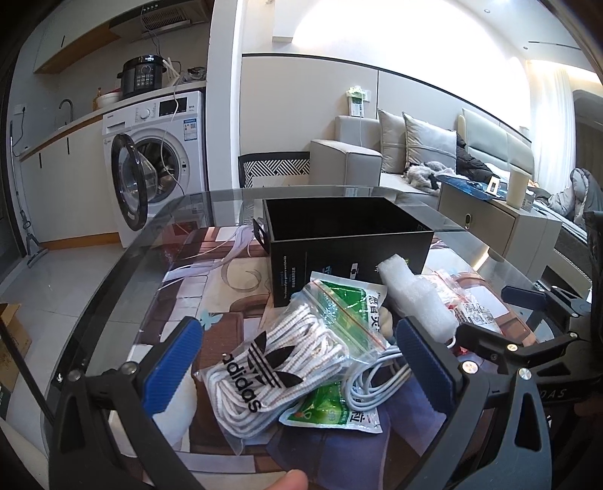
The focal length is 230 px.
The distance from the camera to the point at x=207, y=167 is 108.8 centimeters.
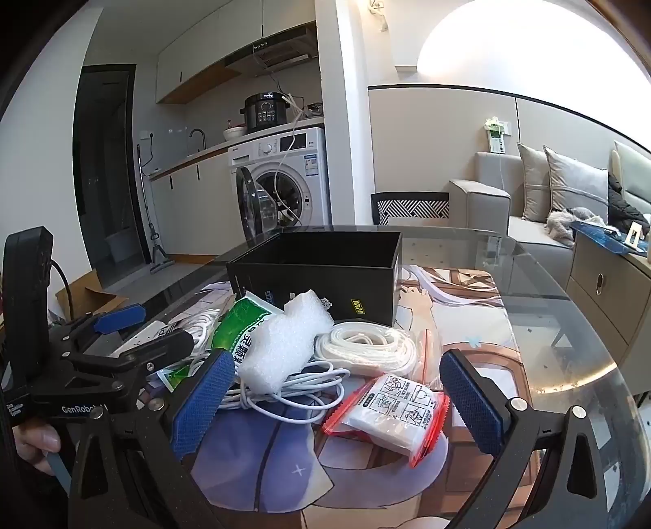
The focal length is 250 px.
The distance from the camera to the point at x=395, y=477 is 11.0 centimeters.
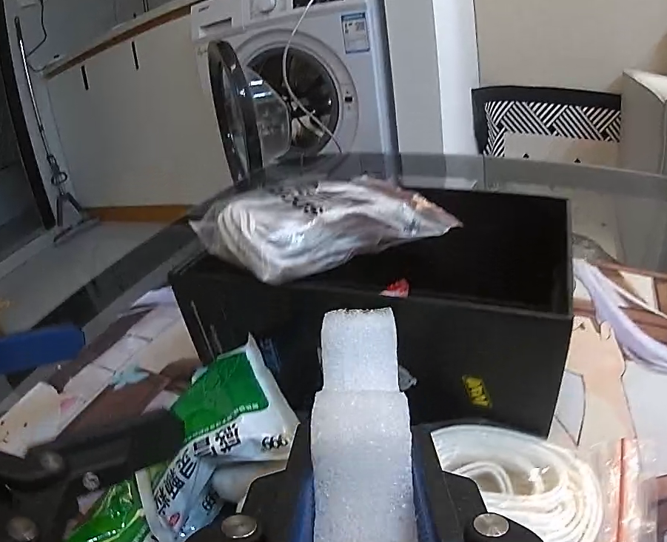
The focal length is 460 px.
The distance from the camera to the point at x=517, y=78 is 142.8 centimeters.
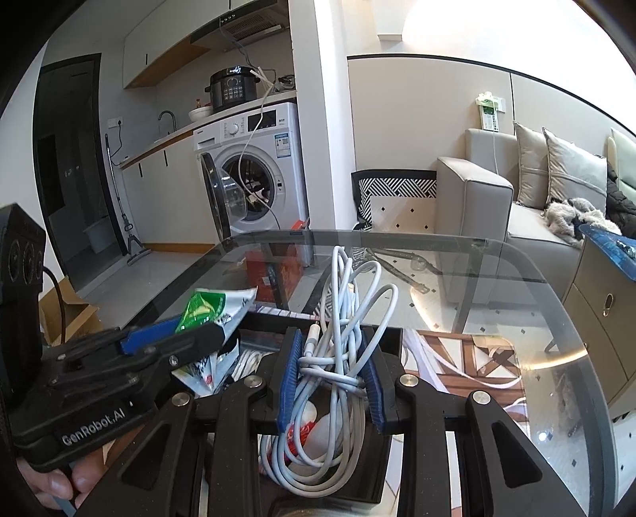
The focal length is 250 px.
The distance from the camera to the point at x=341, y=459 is 9.1 centimeters.
